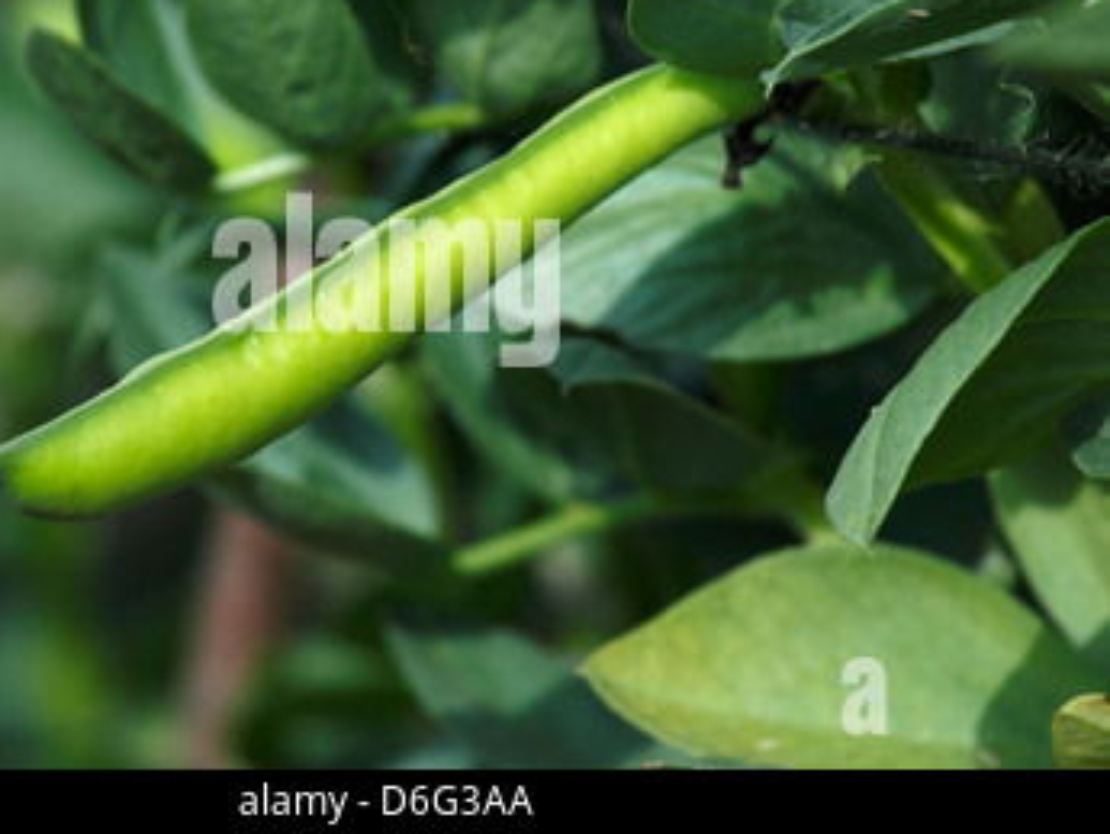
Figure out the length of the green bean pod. 0.13 meters.
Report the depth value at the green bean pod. 0.48 meters.
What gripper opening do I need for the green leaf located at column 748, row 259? 0.04 meters.
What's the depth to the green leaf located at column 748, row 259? 0.60 meters.
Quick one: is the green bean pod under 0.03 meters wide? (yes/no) Yes.
